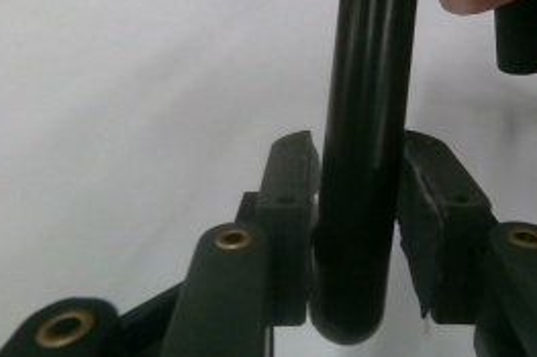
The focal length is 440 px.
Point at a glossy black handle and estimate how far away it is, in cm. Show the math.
Location: (362, 156)
Edge pixels: (325, 146), (400, 155)
Span in pixels = √((400 − 325)² + (155 − 146)²) = 76 px
Actual span ≈ 1.5 cm
Distance from the camera = focal length × actual span ÷ span in pixels = 440 × 1.5 ÷ 76 = 8.7 cm
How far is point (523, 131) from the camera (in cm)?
29.2
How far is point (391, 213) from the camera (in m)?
0.090
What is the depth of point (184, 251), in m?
0.190
